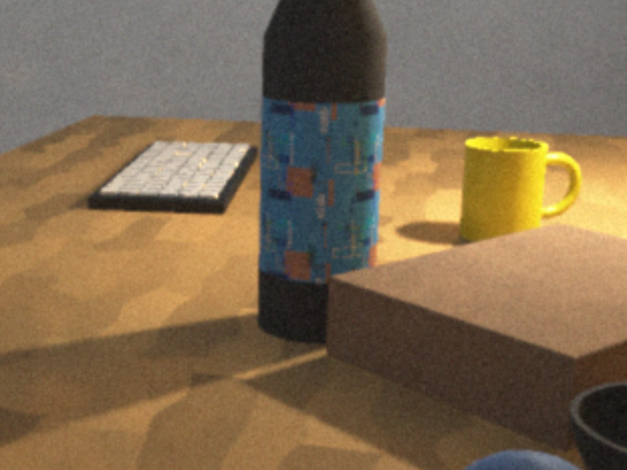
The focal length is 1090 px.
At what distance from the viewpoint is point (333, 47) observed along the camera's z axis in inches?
25.28

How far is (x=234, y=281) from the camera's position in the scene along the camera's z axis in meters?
0.811

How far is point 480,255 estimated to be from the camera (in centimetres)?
71.5

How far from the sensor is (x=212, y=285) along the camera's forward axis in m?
0.800

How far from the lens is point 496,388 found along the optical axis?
0.576 metres

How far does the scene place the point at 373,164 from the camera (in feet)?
2.221

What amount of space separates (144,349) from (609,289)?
277mm

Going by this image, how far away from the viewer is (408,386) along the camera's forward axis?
623mm

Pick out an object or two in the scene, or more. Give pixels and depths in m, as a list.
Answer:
- mug (509, 186): 0.924 m
- bottle (319, 109): 0.651 m

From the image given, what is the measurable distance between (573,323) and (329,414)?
0.136 metres

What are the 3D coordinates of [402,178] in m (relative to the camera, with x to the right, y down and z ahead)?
(0.095, -0.061, 1.201)

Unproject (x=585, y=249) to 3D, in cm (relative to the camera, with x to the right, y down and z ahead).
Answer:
(17.7, 0.9, 73.8)

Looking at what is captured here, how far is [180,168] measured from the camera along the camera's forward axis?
1151 mm
